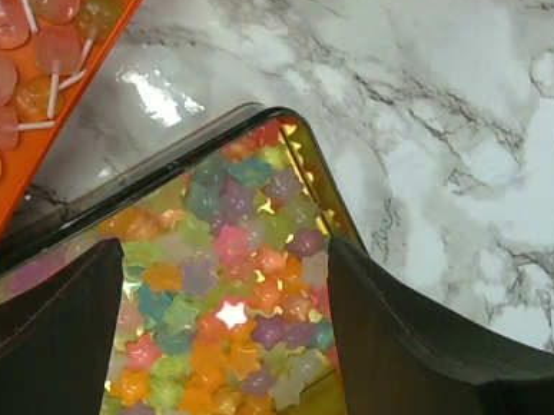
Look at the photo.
(1) what's the real distance the surface at (132, 37) to the surface at (392, 266)
(A) 8cm
(B) 20cm
(C) 13cm
(D) 32cm
Solution: B
(2) Which is more close to camera, the surface at (341, 99) or the surface at (86, 271)?
(A) the surface at (341, 99)
(B) the surface at (86, 271)
Solution: B
(3) Is the surface at (392, 266) nearer to the camera than the surface at (322, 171), or the other way round?
(A) the surface at (322, 171)
(B) the surface at (392, 266)
Solution: A
(4) How far is it from the surface at (527, 262) over to the surface at (360, 341)?
(A) 59cm
(B) 17cm
(C) 32cm
Solution: C
(5) What's the range from the camera to the surface at (132, 37)?
(A) 16cm
(B) 27cm
(C) 46cm
Solution: B
